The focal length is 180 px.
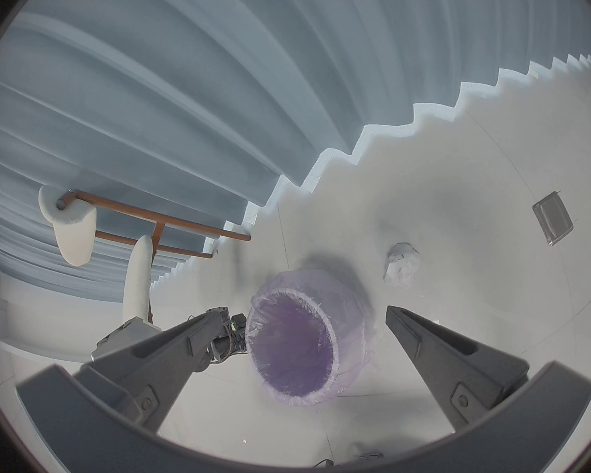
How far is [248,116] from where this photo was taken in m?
0.40

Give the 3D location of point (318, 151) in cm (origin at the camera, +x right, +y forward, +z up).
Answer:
(8.4, 62.3, 31.3)

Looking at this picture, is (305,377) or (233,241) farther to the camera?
(233,241)

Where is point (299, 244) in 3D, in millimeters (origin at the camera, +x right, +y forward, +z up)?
(15, 639, -27)

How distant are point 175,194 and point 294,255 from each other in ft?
1.60

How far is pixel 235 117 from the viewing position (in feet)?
1.25

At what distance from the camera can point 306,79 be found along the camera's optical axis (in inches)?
12.45

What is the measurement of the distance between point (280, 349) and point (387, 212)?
1.500ft

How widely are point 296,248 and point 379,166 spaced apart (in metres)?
0.40

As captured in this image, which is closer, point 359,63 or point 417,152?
point 359,63

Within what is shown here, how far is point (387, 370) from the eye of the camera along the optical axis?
382 millimetres

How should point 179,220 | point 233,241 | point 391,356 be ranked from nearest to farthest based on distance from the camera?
point 391,356, point 179,220, point 233,241

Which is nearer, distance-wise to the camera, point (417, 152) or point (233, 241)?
point (417, 152)

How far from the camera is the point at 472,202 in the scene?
330mm

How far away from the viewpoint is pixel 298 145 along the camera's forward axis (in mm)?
552

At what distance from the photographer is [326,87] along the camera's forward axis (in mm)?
359

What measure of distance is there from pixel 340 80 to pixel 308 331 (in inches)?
26.55

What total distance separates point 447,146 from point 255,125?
1.823ft

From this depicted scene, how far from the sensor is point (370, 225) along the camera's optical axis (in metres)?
0.50

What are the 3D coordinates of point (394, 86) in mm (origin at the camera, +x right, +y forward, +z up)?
(255, 336, 387)

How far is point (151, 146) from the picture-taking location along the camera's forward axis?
1.240 feet

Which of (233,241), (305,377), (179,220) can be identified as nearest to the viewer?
(305,377)

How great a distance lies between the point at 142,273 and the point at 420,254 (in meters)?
0.74
